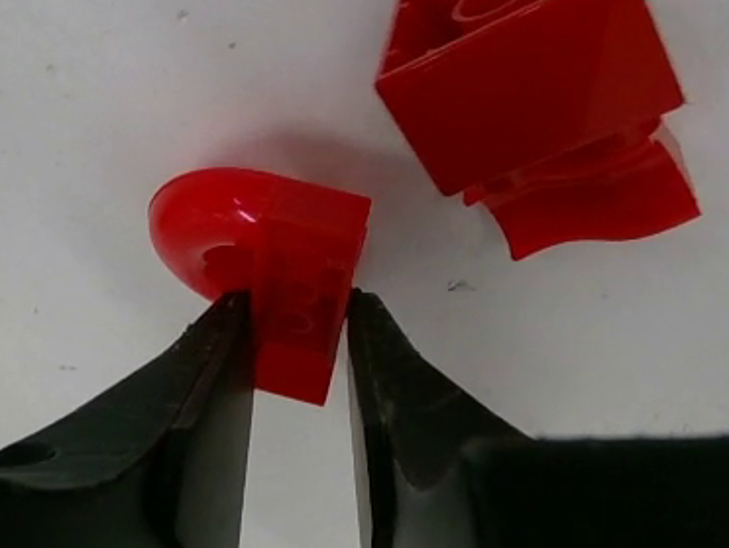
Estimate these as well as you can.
Which is the far one, the spot at pixel [305, 73] or the spot at pixel [702, 387]? -> The spot at pixel [702, 387].
distance from camera to the spot at pixel [417, 362], in millimetres? -> Roughly 106 mm.
So how far is the spot at pixel [702, 387] from the spot at pixel [305, 73], in millimetres? -> Roughly 101 mm.
Relative to the camera, is the spot at pixel [301, 12] nearer than the spot at pixel [633, 93]? (yes/no) -> No.
Where along the depth axis is the spot at pixel [30, 126], counting from the camera, in millimetres? -> Roughly 139 mm.
The spot at pixel [364, 211] is how far from the camera, in millimetres? -> Roughly 128 mm.
